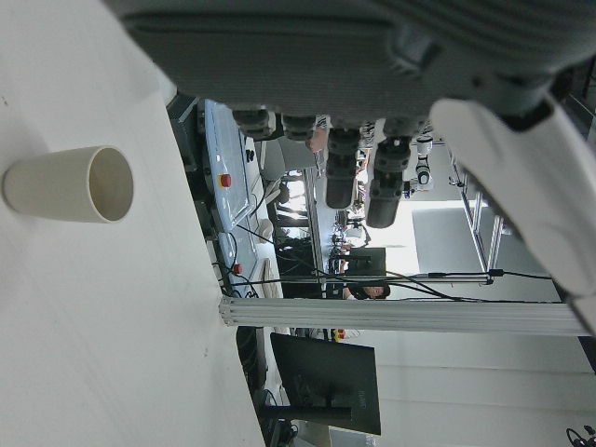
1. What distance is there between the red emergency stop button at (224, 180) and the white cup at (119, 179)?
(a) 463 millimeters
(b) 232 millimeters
(a) 463 millimeters
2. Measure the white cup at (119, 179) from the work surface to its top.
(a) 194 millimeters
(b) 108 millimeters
(b) 108 millimeters
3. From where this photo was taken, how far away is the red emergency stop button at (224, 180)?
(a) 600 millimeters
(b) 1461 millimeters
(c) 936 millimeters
(c) 936 millimeters
